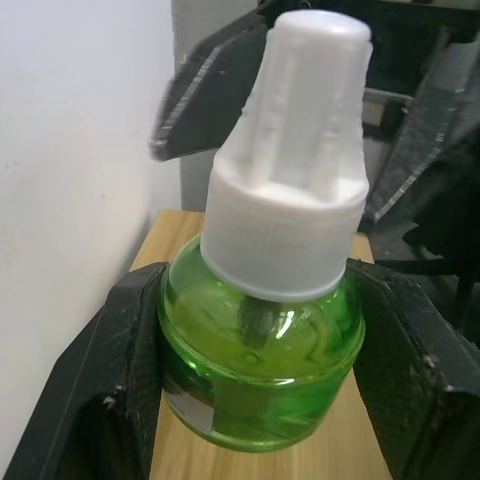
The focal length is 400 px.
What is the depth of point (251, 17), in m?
0.118
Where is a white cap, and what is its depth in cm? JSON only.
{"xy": [288, 190], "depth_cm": 6.0}
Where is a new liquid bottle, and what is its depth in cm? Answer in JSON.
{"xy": [259, 312], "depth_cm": 6.7}
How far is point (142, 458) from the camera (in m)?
0.064
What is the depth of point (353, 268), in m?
0.080
